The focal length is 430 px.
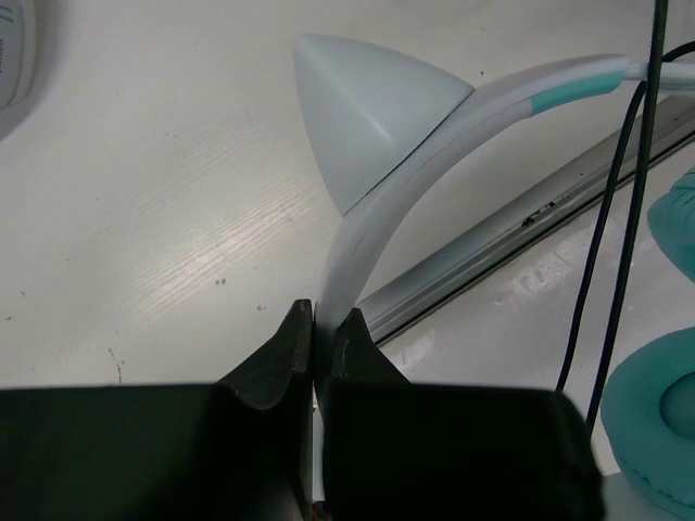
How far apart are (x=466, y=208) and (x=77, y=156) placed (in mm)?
336

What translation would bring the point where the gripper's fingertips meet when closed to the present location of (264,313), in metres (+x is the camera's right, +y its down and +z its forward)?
(-0.067, 0.026, 0.228)

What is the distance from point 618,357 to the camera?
1.268 feet

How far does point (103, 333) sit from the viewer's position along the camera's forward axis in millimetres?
375

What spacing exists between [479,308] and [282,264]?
0.18 meters

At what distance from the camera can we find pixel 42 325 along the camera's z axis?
0.37m

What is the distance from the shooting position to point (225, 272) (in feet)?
1.22

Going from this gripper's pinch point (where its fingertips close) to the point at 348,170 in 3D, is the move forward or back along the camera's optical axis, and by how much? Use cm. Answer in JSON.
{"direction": "back", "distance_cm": 3.3}

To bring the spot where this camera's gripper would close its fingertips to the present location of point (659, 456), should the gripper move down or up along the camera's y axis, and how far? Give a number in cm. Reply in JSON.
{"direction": "down", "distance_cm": 5.2}

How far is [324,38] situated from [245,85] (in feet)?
0.88

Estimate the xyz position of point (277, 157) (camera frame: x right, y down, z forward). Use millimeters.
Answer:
(-60, -91, 363)

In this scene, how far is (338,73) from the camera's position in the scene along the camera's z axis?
0.363 feet

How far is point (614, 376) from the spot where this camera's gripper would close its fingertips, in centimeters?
12.9

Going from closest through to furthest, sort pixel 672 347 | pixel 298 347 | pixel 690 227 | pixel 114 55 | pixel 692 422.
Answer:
pixel 298 347 → pixel 690 227 → pixel 692 422 → pixel 672 347 → pixel 114 55

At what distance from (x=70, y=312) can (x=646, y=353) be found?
418mm

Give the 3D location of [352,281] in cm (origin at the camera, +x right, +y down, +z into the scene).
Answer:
(0.1, 0.5, 11.8)

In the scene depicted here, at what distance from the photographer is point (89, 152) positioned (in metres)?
0.36

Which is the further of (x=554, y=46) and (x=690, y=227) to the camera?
(x=554, y=46)

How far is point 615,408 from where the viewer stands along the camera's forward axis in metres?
0.17

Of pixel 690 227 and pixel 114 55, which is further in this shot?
pixel 114 55

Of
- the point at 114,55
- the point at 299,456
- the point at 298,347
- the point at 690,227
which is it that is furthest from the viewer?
the point at 114,55

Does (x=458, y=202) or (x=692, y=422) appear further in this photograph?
(x=458, y=202)

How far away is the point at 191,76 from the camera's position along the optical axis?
354 millimetres

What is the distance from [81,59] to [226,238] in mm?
189

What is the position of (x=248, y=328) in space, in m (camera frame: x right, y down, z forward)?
(-0.088, 0.057, 0.379)

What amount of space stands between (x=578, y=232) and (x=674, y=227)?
0.835ft

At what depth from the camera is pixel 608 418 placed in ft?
0.56
